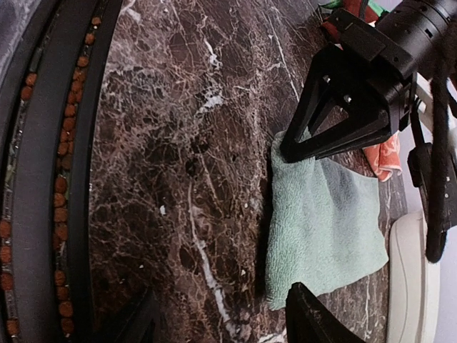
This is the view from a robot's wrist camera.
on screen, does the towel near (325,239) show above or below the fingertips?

Above

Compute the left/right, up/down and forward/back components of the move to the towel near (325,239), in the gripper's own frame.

Right: 9.4 cm / down: 5.6 cm / forward: 9.5 cm

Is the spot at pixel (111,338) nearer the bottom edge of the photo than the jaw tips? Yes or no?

Yes

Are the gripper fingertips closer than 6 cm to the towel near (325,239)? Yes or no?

No

